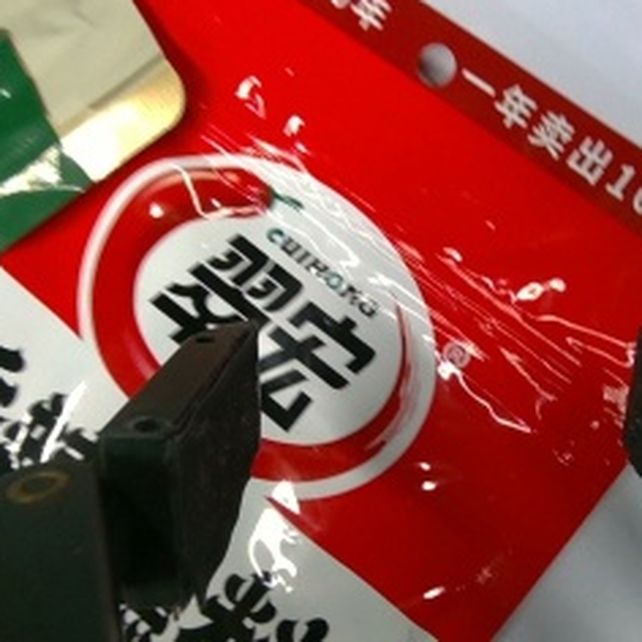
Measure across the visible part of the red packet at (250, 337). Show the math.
True size ≈ 12.9 cm
Edge pixels: (79, 202), (542, 569)
Apparent size = √((542 - 79)² + (569 - 202)²) = 591 px
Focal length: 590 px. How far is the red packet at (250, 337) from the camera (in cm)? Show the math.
Depth = focal length × true size / apparent size = 590 × 12.9 / 591 = 12.9 cm
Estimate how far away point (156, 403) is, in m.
0.072
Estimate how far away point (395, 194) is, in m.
0.127
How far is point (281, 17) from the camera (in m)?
0.130
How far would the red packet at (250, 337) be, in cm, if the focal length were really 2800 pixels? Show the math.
Depth = focal length × true size / apparent size = 2800 × 12.9 / 591 = 61.1 cm
